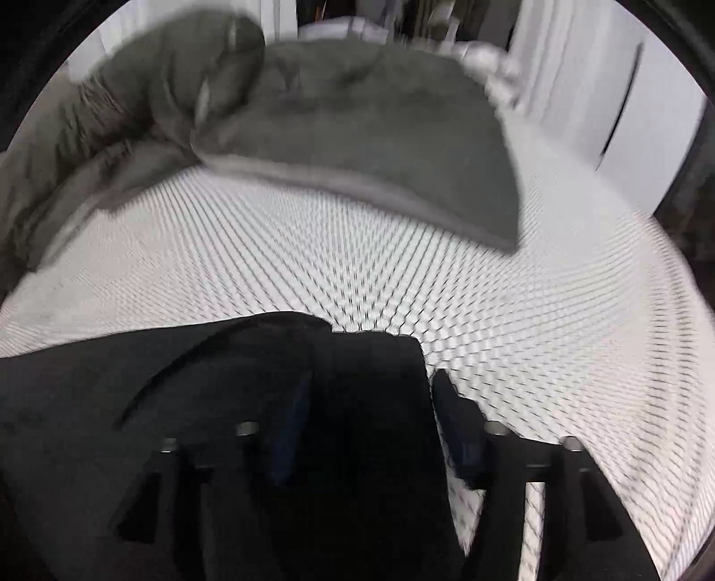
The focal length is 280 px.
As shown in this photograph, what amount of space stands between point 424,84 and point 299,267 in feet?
1.77

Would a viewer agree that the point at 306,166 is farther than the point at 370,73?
No

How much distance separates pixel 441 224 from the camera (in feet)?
0.81

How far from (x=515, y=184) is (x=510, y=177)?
0.01 metres

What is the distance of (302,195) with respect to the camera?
0.28 meters

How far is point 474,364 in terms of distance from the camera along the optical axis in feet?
0.54

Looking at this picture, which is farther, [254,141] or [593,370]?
[254,141]

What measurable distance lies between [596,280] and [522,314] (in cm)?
12.7

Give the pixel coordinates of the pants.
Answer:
(268, 402)

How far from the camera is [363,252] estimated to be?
0.734ft

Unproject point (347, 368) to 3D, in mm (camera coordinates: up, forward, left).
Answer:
(-31, 127, 9)

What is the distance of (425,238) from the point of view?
234mm

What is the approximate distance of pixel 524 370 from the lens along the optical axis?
0.16m

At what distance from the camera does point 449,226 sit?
0.24 metres

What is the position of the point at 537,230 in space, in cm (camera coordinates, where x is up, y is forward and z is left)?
(8.0, 25.2, -18.5)

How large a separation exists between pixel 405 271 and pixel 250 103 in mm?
407

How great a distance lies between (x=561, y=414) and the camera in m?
0.14
